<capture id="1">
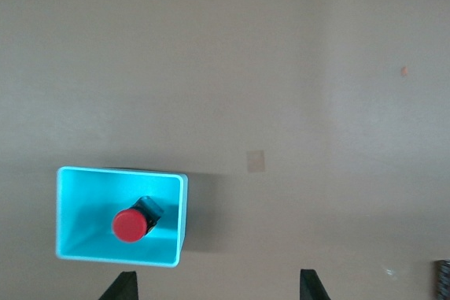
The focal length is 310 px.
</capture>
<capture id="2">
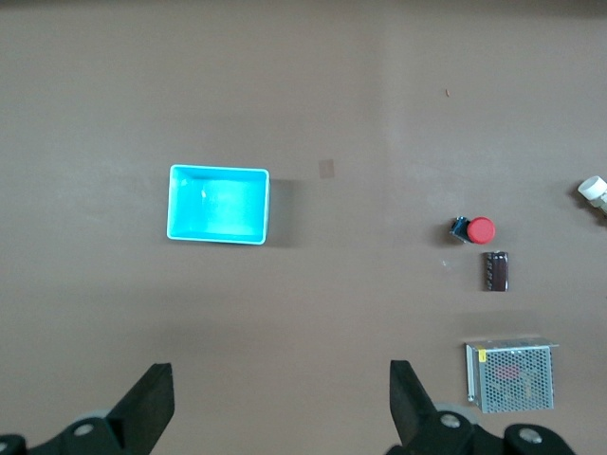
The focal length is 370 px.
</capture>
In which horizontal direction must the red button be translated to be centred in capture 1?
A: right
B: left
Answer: A
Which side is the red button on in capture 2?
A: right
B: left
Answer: A
